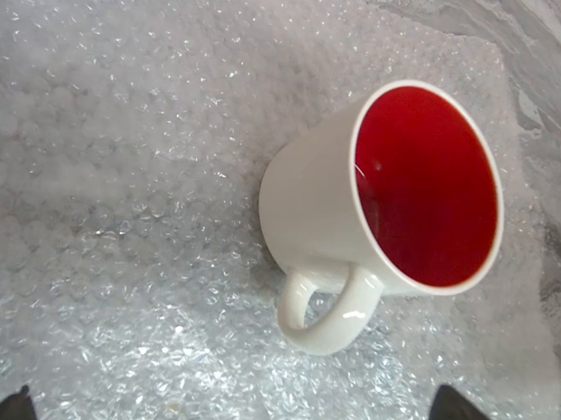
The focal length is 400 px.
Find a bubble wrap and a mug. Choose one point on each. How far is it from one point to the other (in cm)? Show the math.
Bubble wrap: pixel (130, 56), depth ≈ 21.2 cm
Mug: pixel (381, 193), depth ≈ 23.8 cm
Difference across the image ≈ 15.8 cm
Depth difference = 23.8 − 21.2 = 2.6 cm
Distance = √(difference across the image² + depth difference²) = √(15.8² + 2.6²) = 16.0 cm
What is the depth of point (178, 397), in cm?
18.4
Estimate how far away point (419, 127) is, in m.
0.204
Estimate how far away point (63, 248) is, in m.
0.180
